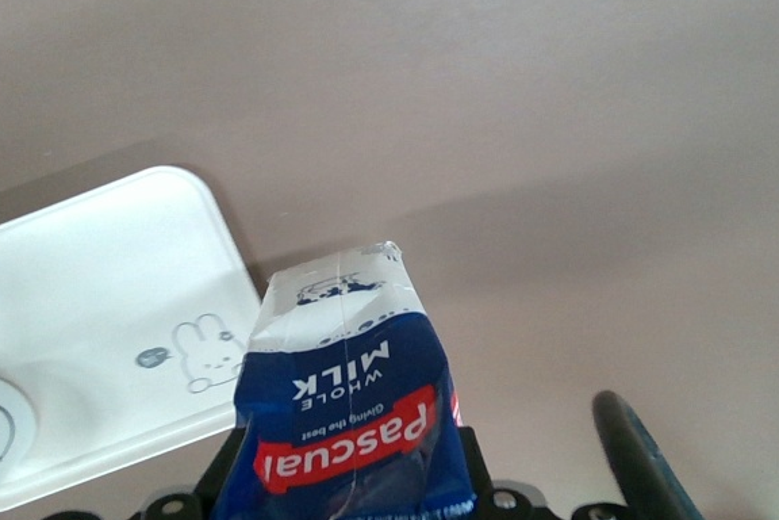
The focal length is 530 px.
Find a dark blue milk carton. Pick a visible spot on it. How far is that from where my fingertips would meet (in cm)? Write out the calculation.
Where the fingertips would meet: at (351, 448), depth ≈ 16.4 cm
Dark blue milk carton: at (348, 485), depth ≈ 12.3 cm
Ahead = object depth − fingertip depth = 12.3 − 16.4 = -4.1 cm
Right of the fingertips ≈ 0.2 cm
Down from the fingertips ≈ -0.6 cm
Total distance = √(ahead² + right² + down²) = √((-4.1)² + 0.2² + (-0.6)²) = 4.1 cm
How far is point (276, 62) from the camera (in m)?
0.374
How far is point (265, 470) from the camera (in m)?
0.133
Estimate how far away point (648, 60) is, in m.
0.398
